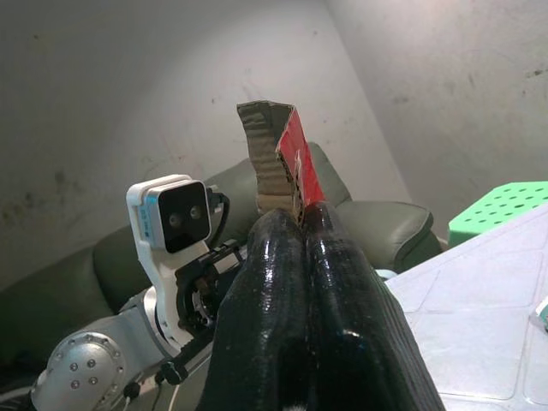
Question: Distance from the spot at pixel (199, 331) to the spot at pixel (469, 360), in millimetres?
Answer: 261 mm

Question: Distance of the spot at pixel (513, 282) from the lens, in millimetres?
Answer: 397 mm

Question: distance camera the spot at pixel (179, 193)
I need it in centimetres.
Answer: 22 cm

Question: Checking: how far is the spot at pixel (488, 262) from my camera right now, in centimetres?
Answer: 46 cm

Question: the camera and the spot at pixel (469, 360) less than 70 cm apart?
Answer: yes

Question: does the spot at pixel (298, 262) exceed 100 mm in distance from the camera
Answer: no

